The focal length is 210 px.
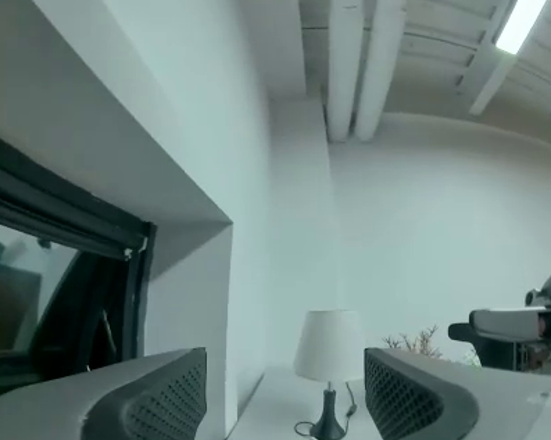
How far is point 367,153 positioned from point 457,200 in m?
0.783

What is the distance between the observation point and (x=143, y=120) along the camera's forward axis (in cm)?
25.1

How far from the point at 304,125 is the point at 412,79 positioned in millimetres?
1029

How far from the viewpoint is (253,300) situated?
78.9 centimetres

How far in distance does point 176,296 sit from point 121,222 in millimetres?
262

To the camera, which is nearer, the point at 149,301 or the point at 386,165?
the point at 149,301

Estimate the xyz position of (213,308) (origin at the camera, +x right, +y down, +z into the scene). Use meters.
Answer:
(-0.172, 0.242, 0.531)

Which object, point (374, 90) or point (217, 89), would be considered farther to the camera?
point (374, 90)

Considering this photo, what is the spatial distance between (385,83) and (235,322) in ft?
4.873

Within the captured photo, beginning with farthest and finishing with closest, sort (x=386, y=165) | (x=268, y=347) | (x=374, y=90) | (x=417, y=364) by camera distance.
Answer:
1. (x=386, y=165)
2. (x=374, y=90)
3. (x=268, y=347)
4. (x=417, y=364)

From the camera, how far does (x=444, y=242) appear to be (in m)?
1.203

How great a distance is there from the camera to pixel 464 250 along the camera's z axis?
45.63 inches

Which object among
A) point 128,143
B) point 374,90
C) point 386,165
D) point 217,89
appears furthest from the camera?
point 386,165

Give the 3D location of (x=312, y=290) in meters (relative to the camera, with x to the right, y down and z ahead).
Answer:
(0.208, 0.391, 1.106)

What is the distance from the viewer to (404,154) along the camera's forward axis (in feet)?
4.847

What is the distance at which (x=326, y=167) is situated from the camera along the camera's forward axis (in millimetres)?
1365

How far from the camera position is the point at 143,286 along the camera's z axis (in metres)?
0.562

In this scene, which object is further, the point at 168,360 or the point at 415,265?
the point at 415,265

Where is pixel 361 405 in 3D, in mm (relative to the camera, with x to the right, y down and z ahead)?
(303, 644, 538)

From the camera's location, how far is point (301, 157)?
55.43 inches

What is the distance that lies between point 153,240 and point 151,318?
24.6cm

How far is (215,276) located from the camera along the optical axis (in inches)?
22.14

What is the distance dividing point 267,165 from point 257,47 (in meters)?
0.759
